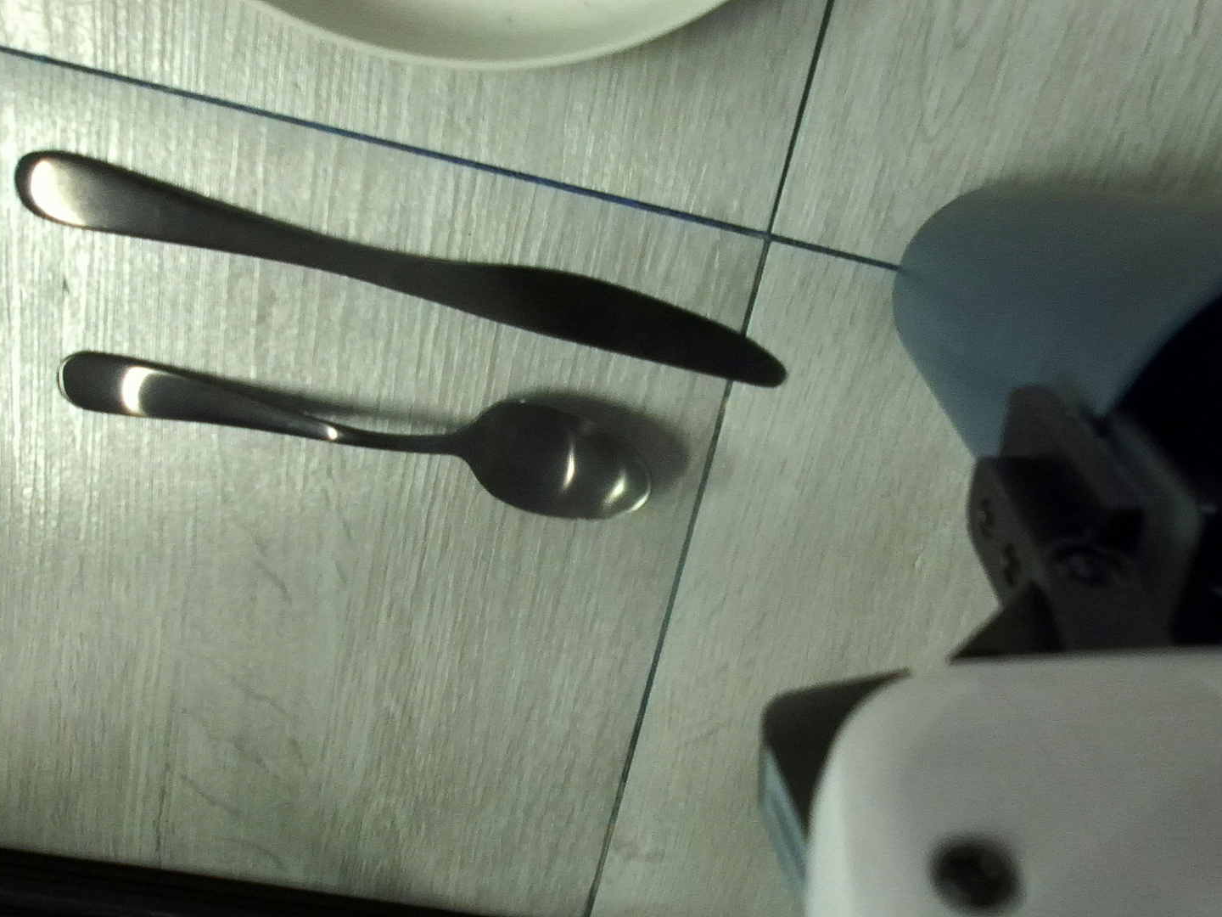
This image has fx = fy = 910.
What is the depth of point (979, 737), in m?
0.077
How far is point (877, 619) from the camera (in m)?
0.341
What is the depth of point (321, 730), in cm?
34.9
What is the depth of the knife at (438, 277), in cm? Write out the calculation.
True size ≈ 23.7 cm
Opposite edges: (15, 176), (776, 358)
Size in pixels = √((776 - 15)² + (358 - 176)²) = 782 px
Distance from the camera = focal length × true size / size in pixels = 910 × 23.7 / 782 = 27.6 cm
